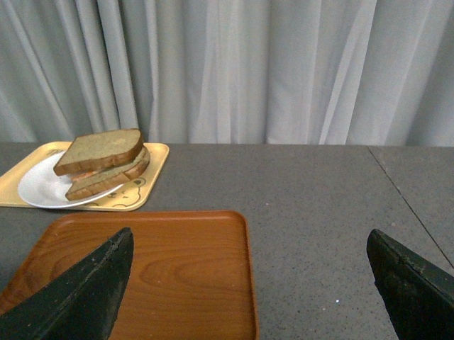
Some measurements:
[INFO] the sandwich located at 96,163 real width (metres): 0.149
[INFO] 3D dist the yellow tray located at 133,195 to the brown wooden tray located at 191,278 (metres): 0.217
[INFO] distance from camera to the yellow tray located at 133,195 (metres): 0.513
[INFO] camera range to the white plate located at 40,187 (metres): 0.522
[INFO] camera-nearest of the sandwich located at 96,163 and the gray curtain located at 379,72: sandwich
